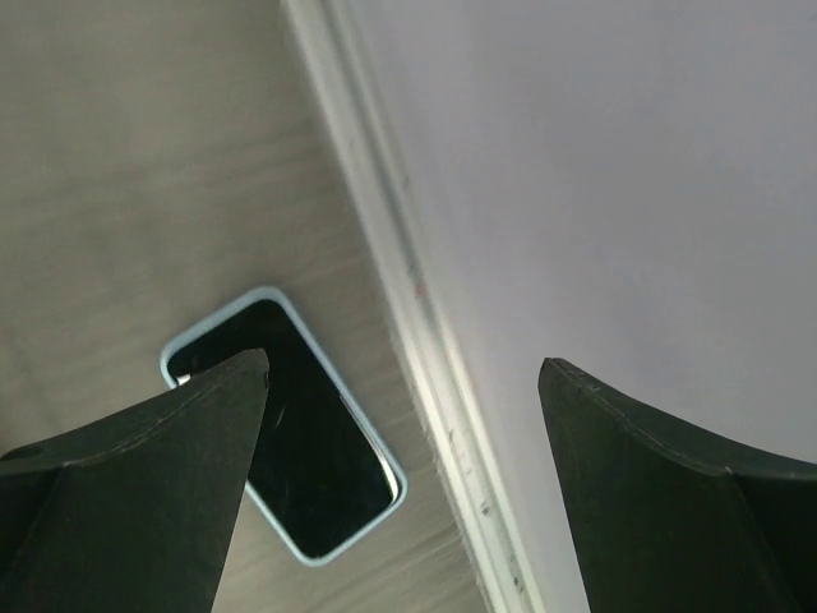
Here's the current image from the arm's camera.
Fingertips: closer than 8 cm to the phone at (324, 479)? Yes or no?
no

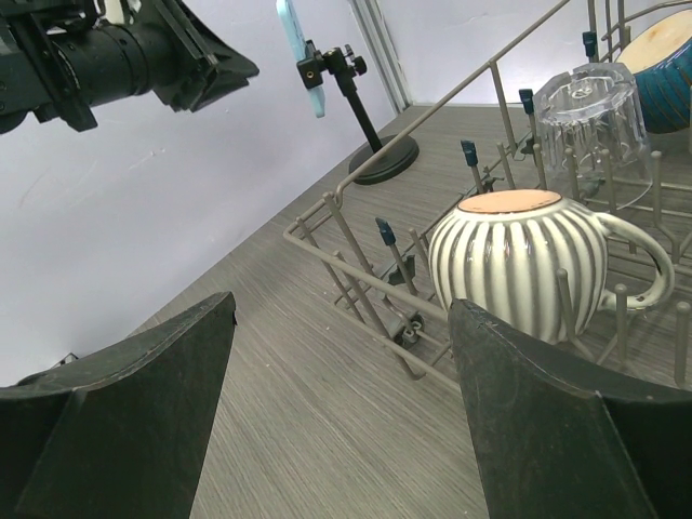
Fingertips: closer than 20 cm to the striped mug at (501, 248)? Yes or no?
yes

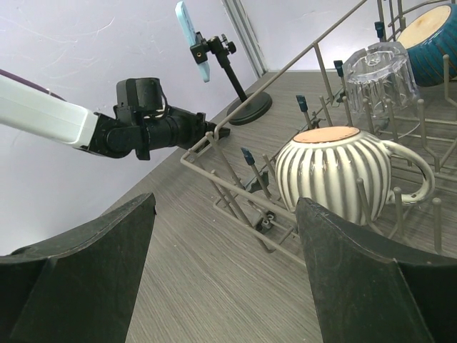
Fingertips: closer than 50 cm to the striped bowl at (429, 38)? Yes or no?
yes

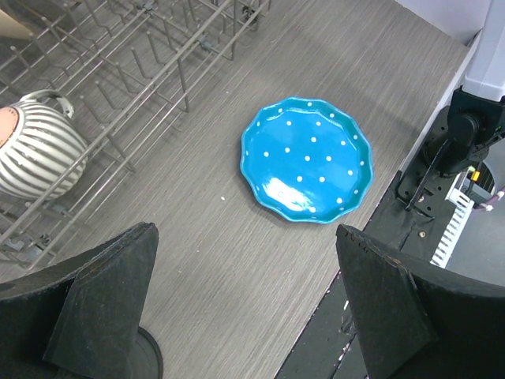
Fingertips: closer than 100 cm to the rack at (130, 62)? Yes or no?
yes

